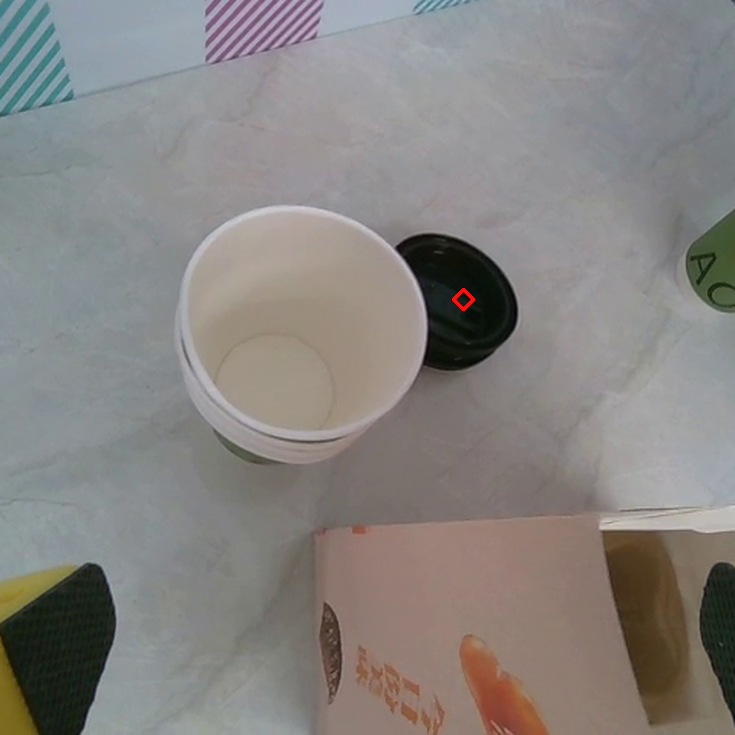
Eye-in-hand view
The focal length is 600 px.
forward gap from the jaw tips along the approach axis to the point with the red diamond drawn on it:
31cm
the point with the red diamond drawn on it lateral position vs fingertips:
Right: 4cm
